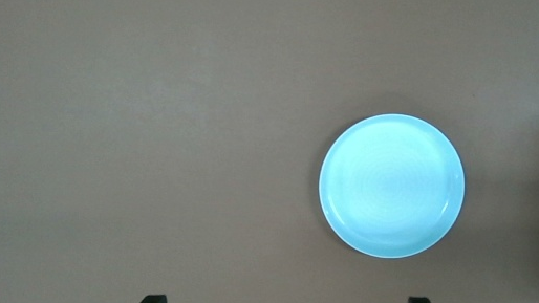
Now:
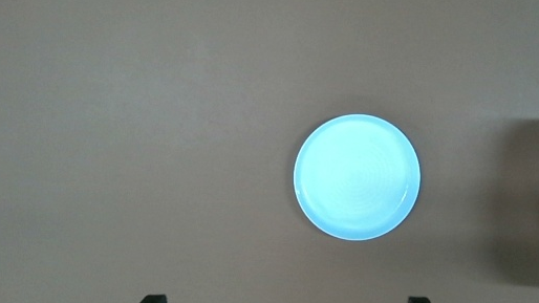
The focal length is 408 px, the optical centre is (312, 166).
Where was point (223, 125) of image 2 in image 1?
[237, 131]
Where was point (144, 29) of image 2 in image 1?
[142, 26]
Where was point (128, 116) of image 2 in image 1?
[129, 126]
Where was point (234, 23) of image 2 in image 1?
[244, 14]
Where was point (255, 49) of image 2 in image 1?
[269, 43]
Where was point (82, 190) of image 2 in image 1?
[81, 210]
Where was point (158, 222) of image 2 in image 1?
[168, 243]
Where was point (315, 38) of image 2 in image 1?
[337, 27]
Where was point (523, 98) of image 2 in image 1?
out of view
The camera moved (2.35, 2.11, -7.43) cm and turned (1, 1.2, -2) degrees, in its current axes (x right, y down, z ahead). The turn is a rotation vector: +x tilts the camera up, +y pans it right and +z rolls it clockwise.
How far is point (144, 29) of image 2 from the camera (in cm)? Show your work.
In image 1: (142, 26)
Lens distortion: small
Without the rotation = (142, 26) rotated by (-1, -1.2, 2) degrees = (138, 27)
Parallax in x = 138 - 144 = -6 px, too small to triangulate
Depth by eye ~ 60.1 cm
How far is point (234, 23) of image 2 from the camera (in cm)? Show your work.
In image 1: (244, 14)
Lens distortion: small
Without the rotation = (244, 14) rotated by (-1, -1.2, 2) degrees = (241, 19)
Parallax in x = 241 - 234 = 7 px, too small to triangulate
Depth by eye ~ 60.1 cm
